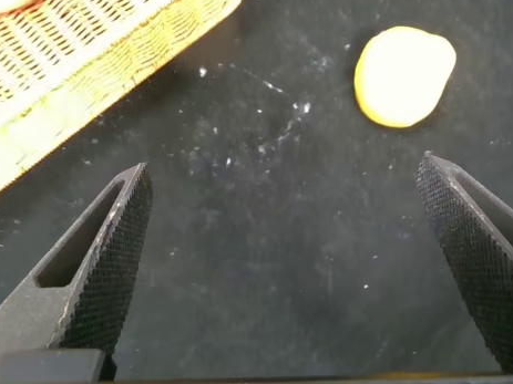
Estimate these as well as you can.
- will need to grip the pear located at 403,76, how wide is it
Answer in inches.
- 2.6 inches
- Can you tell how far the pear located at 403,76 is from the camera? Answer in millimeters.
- 258 millimeters
